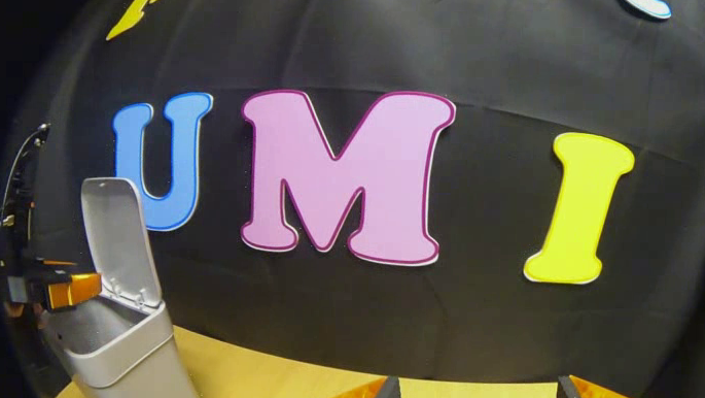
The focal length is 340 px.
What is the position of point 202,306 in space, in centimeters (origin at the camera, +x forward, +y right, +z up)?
(69.1, -38.6, -26.0)

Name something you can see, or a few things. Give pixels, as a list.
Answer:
- lid [117, 239]

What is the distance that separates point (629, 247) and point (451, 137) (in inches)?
16.20

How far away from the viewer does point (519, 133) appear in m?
0.458

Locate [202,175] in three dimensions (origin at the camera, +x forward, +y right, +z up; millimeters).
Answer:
(598, -305, 61)

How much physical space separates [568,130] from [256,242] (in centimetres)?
59.4

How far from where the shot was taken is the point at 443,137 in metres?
0.488

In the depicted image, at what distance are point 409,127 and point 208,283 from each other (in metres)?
0.550

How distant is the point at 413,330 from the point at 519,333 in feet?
0.700

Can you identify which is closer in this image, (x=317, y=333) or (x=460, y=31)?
(x=460, y=31)

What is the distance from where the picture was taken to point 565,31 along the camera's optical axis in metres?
0.412

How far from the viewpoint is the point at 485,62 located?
1.496ft

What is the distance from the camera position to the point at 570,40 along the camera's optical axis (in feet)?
1.351

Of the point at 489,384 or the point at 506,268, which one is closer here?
the point at 506,268

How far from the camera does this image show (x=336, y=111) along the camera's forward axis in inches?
20.49

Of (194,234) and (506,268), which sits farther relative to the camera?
(194,234)

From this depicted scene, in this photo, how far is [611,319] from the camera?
0.459m

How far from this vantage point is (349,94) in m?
0.512
